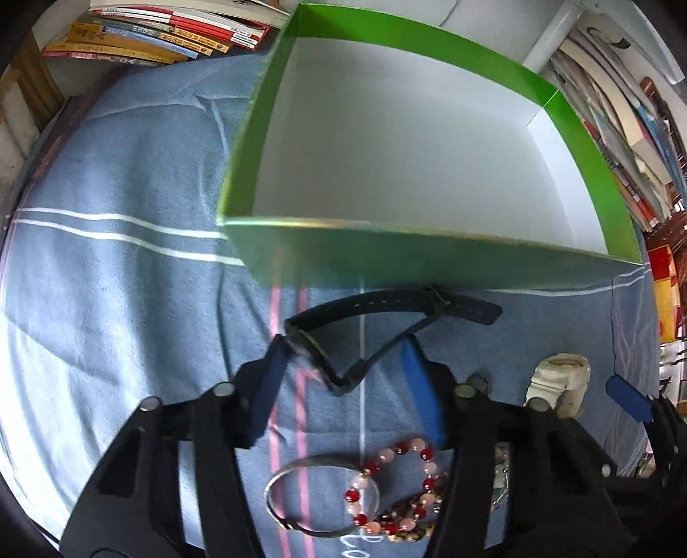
Depth estimate for the spot at (x=397, y=122), please. Use a full sentence.
The spot at (x=397, y=122) appears at a camera distance of 178 mm.
how far away is the spot at (x=290, y=163) from the camera in this shot
Use a full sentence.
From the viewpoint of this photo, the spot at (x=290, y=163) is 152 mm away.
Report the depth value at the spot at (x=491, y=201). Use a full sentence.
The z-distance from the camera to the spot at (x=491, y=201) is 172 mm.
What distance separates the spot at (x=394, y=49) from the camera? Use a full sentence.
From where the picture was taken, the spot at (x=394, y=49) is about 164 mm away.
Say which is more distant from the camera: the spot at (x=393, y=58) or the spot at (x=313, y=356). Use a full sentence.
For the spot at (x=393, y=58) versus the spot at (x=313, y=356), the deeper object is the spot at (x=393, y=58).
